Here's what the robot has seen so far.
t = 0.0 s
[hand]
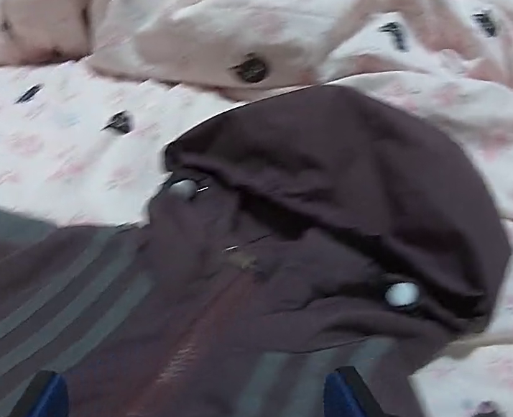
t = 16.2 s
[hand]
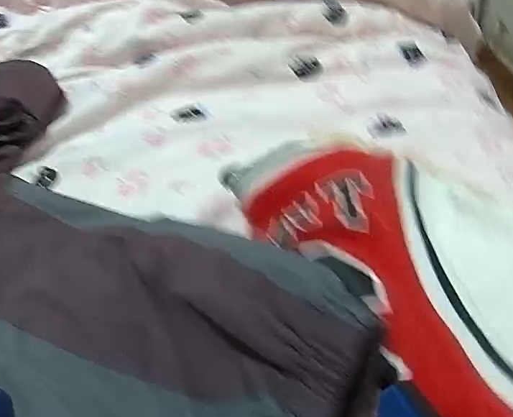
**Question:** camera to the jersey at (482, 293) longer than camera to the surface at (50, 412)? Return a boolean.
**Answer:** false

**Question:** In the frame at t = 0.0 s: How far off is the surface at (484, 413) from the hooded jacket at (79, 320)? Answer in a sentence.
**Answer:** Going straight from the hooded jacket at (79, 320) to the surface at (484, 413) covers 20.9 cm.

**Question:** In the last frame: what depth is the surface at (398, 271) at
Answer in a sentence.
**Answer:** The distance from the camera to the surface at (398, 271) is 17.7 cm.

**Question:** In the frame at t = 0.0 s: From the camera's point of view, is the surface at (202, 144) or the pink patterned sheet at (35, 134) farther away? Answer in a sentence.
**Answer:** Looking at the pink patterned sheet at (35, 134) and the surface at (202, 144), the one further back is the pink patterned sheet at (35, 134).

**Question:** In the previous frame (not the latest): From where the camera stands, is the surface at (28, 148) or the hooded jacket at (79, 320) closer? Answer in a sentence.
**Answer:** Between the surface at (28, 148) and the hooded jacket at (79, 320), the one that comes first in depth is the hooded jacket at (79, 320).

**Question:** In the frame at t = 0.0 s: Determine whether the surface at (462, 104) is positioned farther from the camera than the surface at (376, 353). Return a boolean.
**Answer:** true

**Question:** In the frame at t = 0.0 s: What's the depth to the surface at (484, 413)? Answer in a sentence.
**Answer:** The surface at (484, 413) lies at roughly 19.0 cm from the camera.

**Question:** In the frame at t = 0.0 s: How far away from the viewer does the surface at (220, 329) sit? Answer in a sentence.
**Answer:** Measured from the camera, the surface at (220, 329) is 19.3 cm away.

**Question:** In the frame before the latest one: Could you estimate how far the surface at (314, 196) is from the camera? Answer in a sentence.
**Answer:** The surface at (314, 196) lies at roughly 27.3 cm from the camera.

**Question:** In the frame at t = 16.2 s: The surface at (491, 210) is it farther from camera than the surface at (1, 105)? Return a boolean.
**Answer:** false

